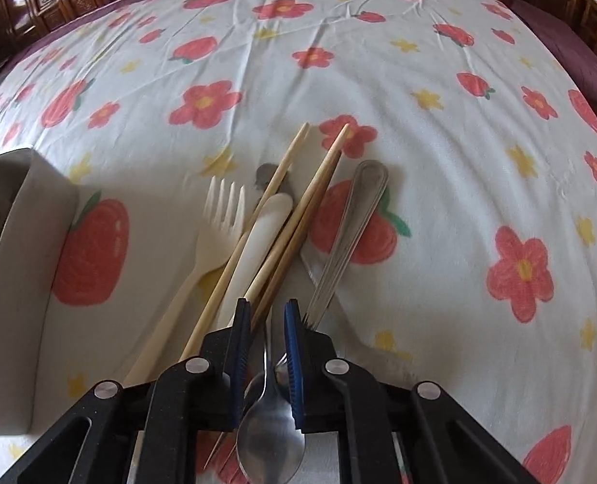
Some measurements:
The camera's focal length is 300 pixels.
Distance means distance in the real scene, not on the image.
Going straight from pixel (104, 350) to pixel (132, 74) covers 26.3 cm.
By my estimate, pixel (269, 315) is 13.7 cm from the camera.
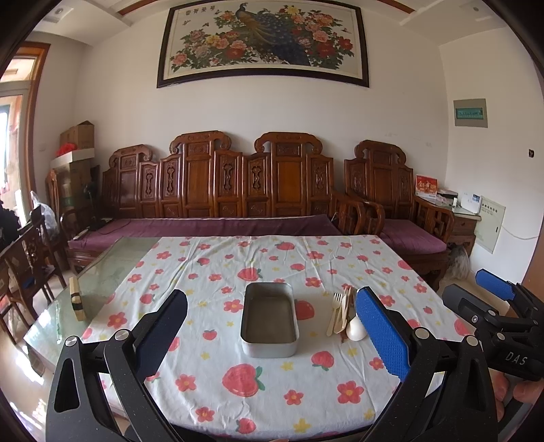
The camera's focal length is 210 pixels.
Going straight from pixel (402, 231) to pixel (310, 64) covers 147.5 cm.
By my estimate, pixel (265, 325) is 48.0 cm from the camera.
